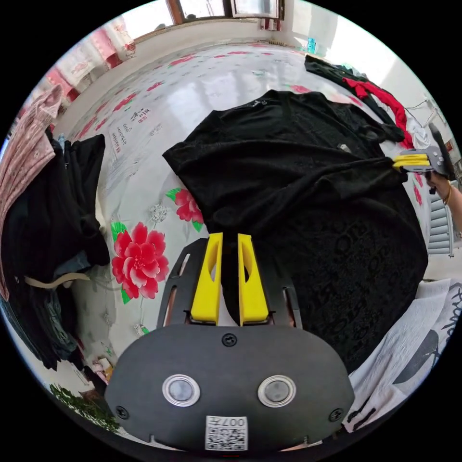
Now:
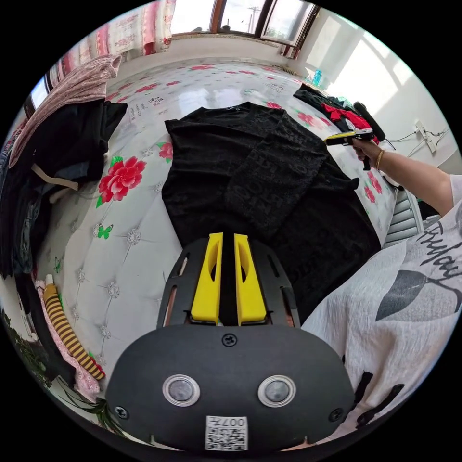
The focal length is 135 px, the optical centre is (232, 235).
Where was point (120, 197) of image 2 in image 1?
[149, 293]
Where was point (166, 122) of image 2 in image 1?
[165, 156]
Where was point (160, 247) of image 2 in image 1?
hidden
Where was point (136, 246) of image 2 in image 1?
hidden
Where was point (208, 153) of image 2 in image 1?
[259, 204]
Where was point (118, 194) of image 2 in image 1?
[145, 288]
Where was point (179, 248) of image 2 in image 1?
hidden
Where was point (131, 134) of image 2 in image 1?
[122, 178]
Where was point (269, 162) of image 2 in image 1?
[345, 202]
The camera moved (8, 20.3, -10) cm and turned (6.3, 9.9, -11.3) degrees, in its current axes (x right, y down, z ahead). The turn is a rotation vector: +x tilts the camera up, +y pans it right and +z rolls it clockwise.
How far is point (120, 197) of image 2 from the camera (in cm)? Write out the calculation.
Same point in image 1: (149, 293)
Lens distortion: too large to triangulate
Estimated depth ≈ 28.1 cm
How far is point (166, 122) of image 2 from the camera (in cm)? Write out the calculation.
Same point in image 1: (165, 156)
Lens distortion: too large to triangulate
Estimated depth ≈ 31.3 cm
